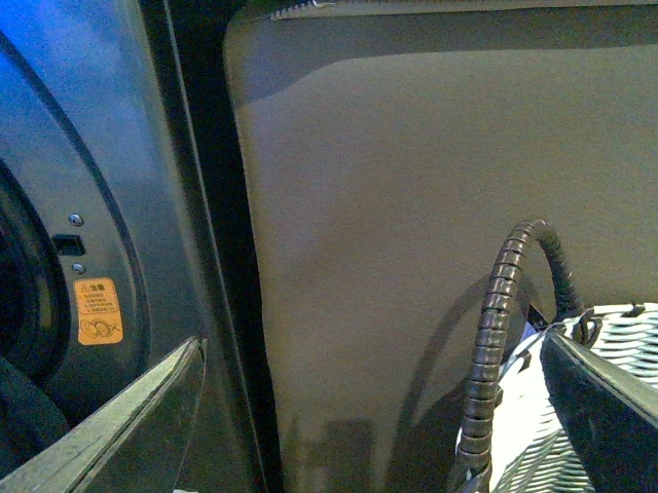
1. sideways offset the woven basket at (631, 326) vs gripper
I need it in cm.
18.6 centimetres right
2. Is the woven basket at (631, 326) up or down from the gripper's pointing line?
down
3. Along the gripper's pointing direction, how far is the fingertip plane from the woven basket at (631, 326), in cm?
12.6 centimetres
